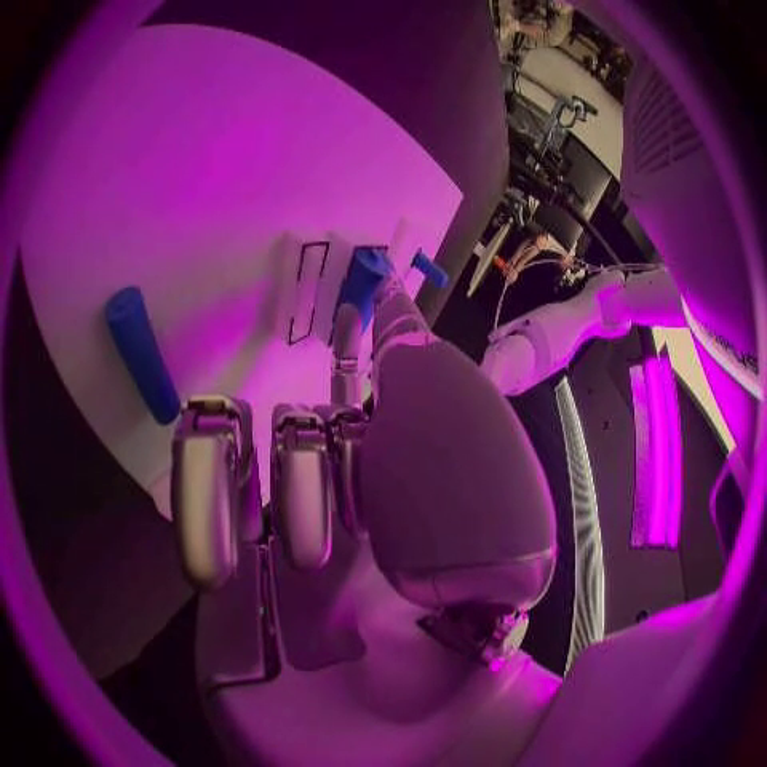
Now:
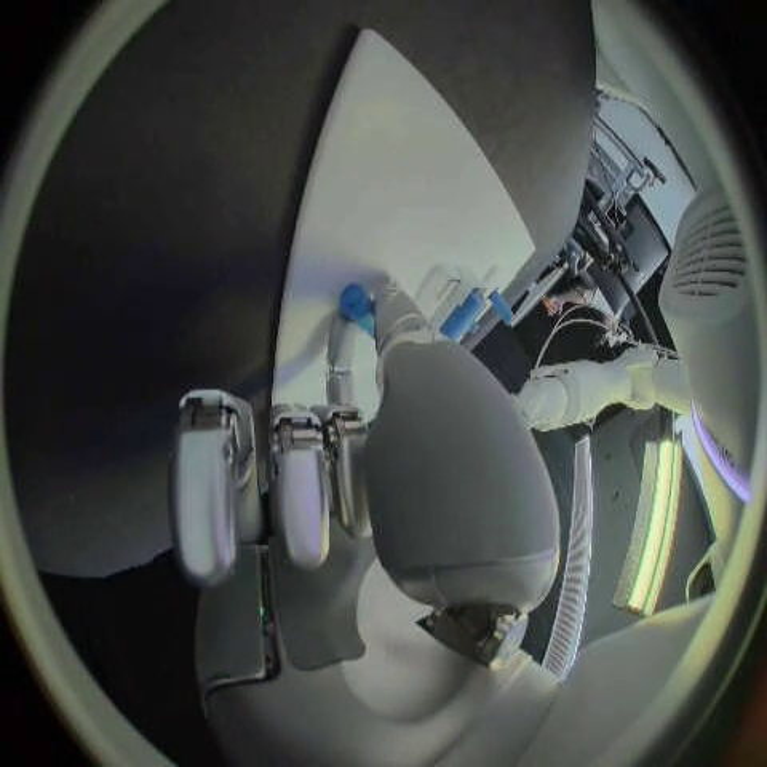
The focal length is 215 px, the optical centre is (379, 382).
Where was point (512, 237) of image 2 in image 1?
[416, 175]
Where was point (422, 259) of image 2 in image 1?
[247, 235]
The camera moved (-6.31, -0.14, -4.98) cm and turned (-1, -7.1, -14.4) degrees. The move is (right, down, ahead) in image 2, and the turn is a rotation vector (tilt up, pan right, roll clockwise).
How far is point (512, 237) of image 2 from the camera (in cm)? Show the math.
Same point in image 1: (416, 175)
Lens distortion: too large to triangulate
Depth by eye ≈ 19.2 cm
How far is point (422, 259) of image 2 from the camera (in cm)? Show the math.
Same point in image 1: (247, 235)
Lens distortion: too large to triangulate
Depth by eye ≈ 13.2 cm
